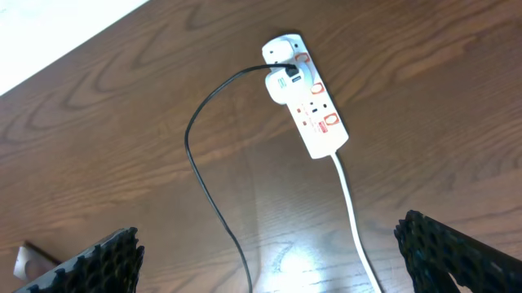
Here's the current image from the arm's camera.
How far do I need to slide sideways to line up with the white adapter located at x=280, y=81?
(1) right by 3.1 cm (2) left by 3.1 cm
1

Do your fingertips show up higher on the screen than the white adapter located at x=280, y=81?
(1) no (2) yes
1

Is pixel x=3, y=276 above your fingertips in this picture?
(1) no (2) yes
1

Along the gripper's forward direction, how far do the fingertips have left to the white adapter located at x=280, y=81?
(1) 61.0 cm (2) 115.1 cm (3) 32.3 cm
3

